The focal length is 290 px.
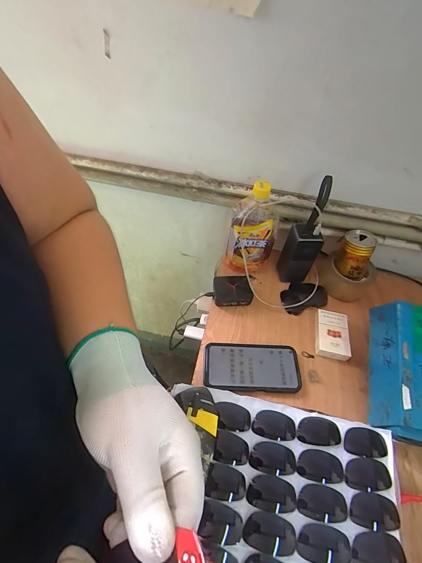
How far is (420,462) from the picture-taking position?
0.44 meters

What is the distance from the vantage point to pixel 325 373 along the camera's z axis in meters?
0.52

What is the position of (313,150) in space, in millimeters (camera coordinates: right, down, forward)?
(195, -248, 544)

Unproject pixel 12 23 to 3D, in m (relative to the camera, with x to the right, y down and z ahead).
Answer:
(-0.310, -0.403, 0.448)

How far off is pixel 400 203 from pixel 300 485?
1.820 ft

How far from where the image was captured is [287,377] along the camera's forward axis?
489 millimetres

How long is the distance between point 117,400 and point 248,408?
0.23 m

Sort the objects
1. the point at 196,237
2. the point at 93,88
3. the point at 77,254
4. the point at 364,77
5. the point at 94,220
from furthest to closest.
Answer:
the point at 196,237 → the point at 93,88 → the point at 364,77 → the point at 94,220 → the point at 77,254

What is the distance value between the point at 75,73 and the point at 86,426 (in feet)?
1.80

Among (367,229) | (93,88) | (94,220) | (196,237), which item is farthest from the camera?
(196,237)

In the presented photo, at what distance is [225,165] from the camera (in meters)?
0.57

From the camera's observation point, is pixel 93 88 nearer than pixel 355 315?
Yes

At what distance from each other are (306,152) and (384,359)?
0.39 m

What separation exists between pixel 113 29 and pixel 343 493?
68.3 cm

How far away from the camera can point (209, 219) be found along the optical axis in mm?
653

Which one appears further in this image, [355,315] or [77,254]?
[355,315]

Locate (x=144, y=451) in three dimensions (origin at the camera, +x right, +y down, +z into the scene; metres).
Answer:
(-0.041, 0.103, 0.174)

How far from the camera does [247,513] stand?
0.32m

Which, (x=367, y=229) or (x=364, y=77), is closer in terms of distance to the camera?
(x=364, y=77)

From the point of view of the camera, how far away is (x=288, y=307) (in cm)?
59.2

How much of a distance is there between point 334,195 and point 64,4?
0.57 m

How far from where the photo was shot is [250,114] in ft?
1.64

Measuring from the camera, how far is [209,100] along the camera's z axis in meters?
0.49
